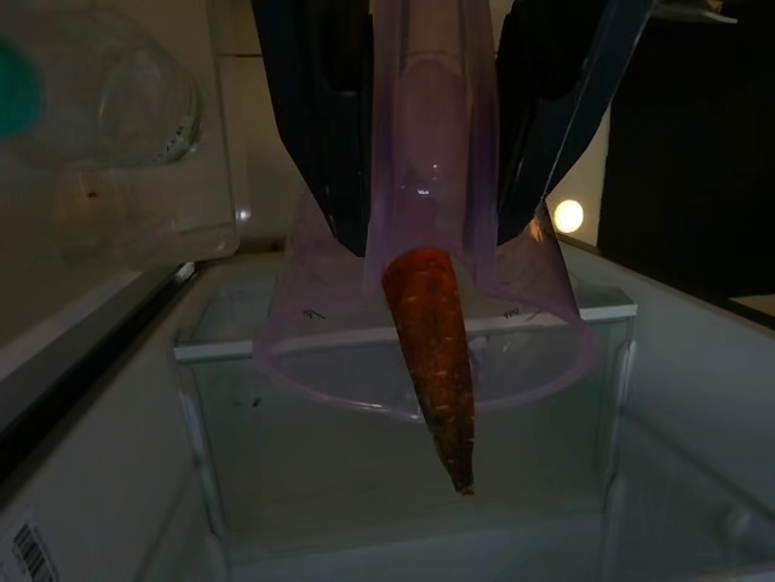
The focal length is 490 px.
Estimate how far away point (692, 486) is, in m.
0.450
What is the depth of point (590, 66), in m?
0.064
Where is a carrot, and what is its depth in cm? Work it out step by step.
Pixel: (434, 359)
Endpoints: (412, 380), (469, 364)
Span in pixels = √((469 - 412)² + (380 - 364)²) = 59 px
True span ≈ 1.3 cm
Depth = focal length · true span / span in pixels = 490 · 1.3 / 59 = 10.8 cm
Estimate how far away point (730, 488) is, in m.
0.406
